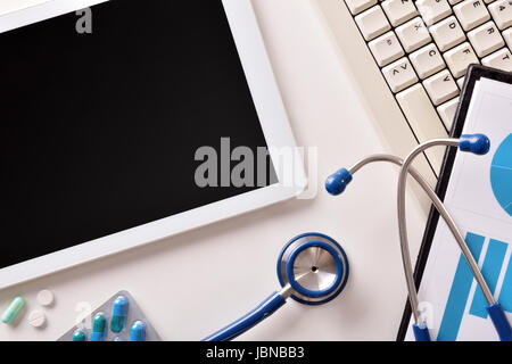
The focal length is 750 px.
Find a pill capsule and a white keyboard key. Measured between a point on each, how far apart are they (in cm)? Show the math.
Pill capsule: at (118, 314), depth ≈ 49.6 cm
White keyboard key: at (422, 120), depth ≈ 46.1 cm
Difference in the image plane ≈ 22.9 cm
Depth difference = 49.6 − 46.1 = 3.5 cm
Distance = √(difference in the image plane² + depth difference²) = √(22.9² + 3.5²) = 23.2 cm
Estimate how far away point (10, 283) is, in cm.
49.5
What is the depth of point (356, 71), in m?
0.468
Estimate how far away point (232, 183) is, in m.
0.485
